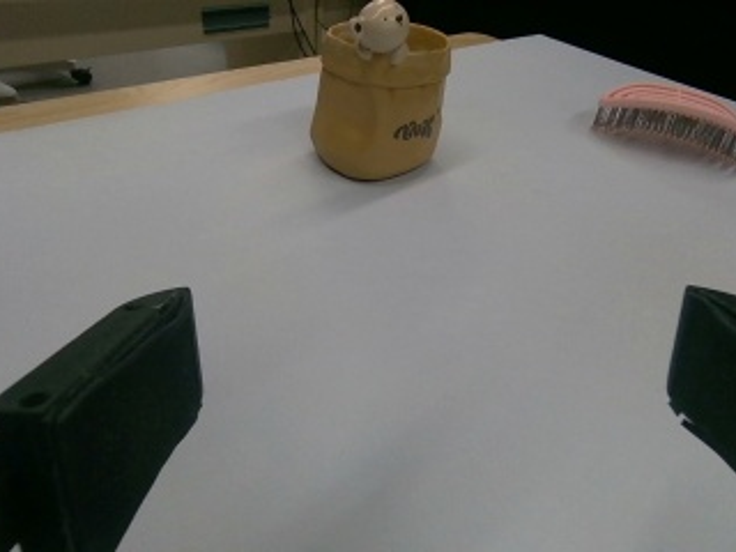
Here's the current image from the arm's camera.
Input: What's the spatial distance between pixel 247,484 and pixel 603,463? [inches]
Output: 4.8 in
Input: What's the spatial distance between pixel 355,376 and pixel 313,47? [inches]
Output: 66.0 in
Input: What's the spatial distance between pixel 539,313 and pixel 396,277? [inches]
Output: 2.7 in
